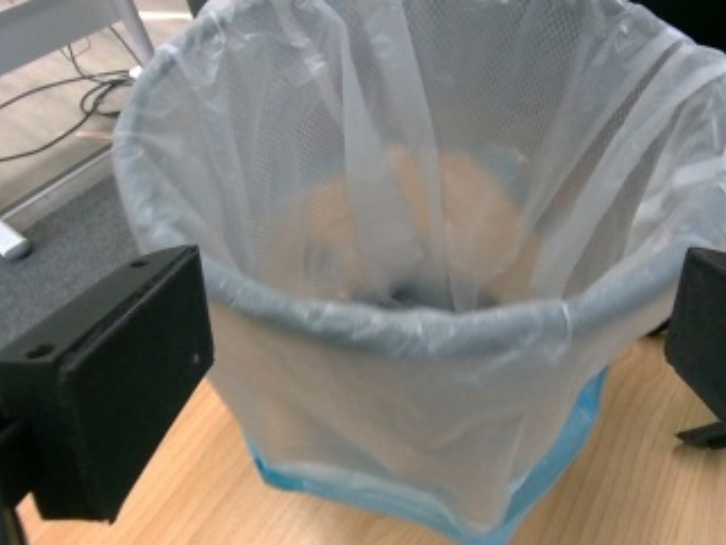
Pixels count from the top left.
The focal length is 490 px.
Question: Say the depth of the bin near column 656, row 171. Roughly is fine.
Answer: Roughly 19 cm

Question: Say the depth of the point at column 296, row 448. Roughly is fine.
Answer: Roughly 22 cm

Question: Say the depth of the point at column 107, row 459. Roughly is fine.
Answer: Roughly 7 cm

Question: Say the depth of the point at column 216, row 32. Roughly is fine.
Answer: Roughly 23 cm

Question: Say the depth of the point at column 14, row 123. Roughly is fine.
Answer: Roughly 183 cm

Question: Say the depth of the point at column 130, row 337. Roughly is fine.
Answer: Roughly 8 cm

